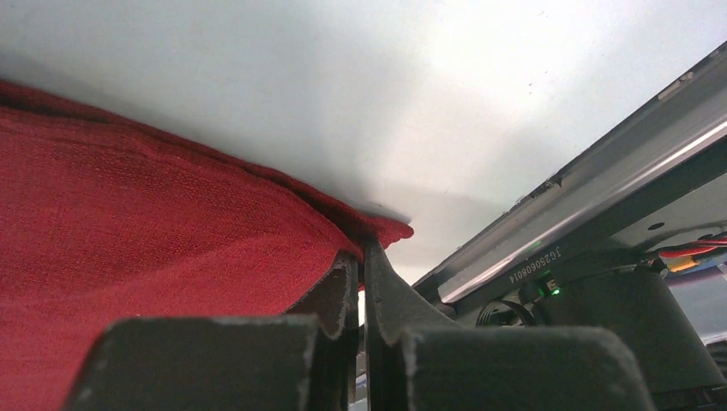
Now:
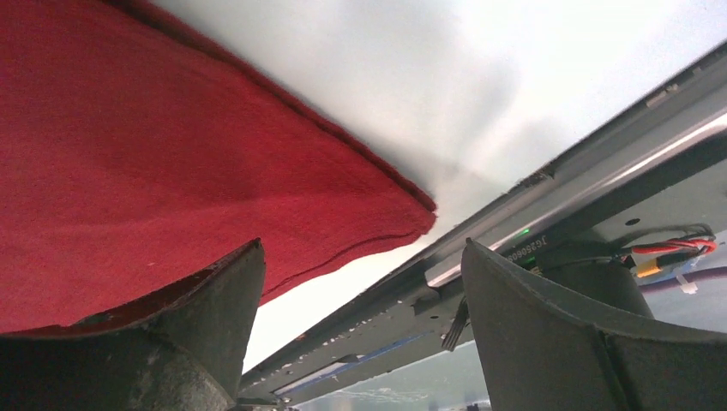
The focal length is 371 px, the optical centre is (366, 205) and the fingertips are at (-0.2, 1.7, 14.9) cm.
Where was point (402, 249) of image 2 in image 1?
[408, 272]
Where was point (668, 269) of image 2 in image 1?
[706, 261]
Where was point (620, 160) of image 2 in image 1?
[635, 162]
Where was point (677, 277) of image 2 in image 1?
[718, 266]
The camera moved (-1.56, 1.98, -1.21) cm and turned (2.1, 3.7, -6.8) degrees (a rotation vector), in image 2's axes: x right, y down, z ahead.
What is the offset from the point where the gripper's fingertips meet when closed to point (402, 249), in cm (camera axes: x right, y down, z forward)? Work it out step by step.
In image 1: (408, 272)
Lens distortion: small
Corrected for the turn = (408, 272) rotated by (-2.1, -3.7, 6.8) degrees = (375, 289)
Disparity in y = 289 - 249 = 40 px
Pixels from centre = 289 - 205 = 84 px
Depth = (focal length * move down - pixels from centre * move ahead) / disparity = (371 * 1.98 - 84 * (-1.21)) / 40 = (734.58 - (-101.64)) / 40 = 836.22 / 40 = 20.9 cm
Right of the camera = (x - centre x) * depth / focal length = (402 - 366) * 20.9 / 371 = 2.0 cm
Down from the camera = (y - centre y) * depth / focal length = (249 - 205) * 20.9 / 371 = 2.5 cm
Offset = (right, down, depth) - fingertips = (2.0, 2.5, 20.9) - (-0.2, 1.7, 14.9) = (2.2, 0.8, 6.0) cm
Would the fingertips close on that exact spot? no
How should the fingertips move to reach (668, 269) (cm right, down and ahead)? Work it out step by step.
In image 1: (706, 261)
Lens distortion: small
Corrected for the turn = (706, 261) rotated by (-2.1, -3.7, 6.8) degrees = (658, 308)
Disparity in y = 308 - 269 = 39 px
Pixels from centre = 308 - 205 = 103 px
Depth = (focal length * move down - pixels from centre * move ahead) / disparity = (371 * 1.98 - 103 * (-1.21)) / 39 = (734.58 - (-124.63)) / 39 = 859.21 / 39 = 22.0 cm
Right of the camera ~ 18.1 cm
Down from the camera ~ 3.8 cm
Offset = (right, down, depth) - fingertips = (18.1, 3.8, 22.0) - (-0.2, 1.7, 14.9) = (18.3, 2.1, 7.1) cm
Would the fingertips close on that exact spot? no
